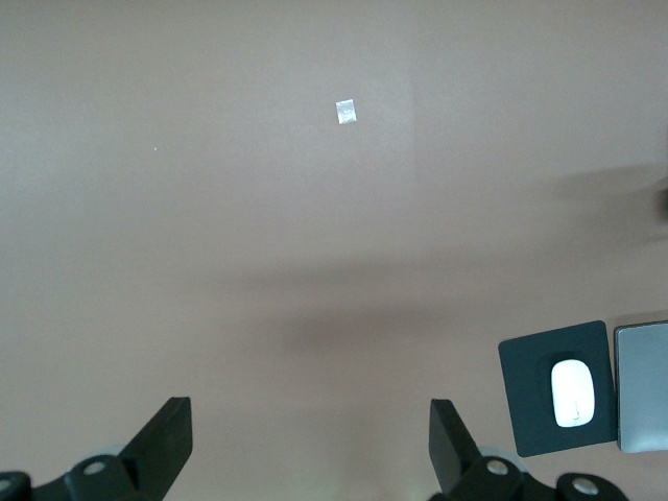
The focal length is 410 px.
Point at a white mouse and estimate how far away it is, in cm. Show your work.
Pixel: (571, 394)
Endpoints: (553, 395), (593, 391)
Size in pixels = sqrt((593 - 553)**2 + (395 - 391)**2) = 40 px
Real size ~ 6.0 cm
Depth = focal length * real size / size in pixels = 410 * 6.0 / 40 = 61.5 cm
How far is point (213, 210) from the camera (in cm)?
59.4
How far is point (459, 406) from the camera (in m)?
0.637
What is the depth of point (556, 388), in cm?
61.1
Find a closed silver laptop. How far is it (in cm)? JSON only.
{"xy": [641, 387], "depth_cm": 61.2}
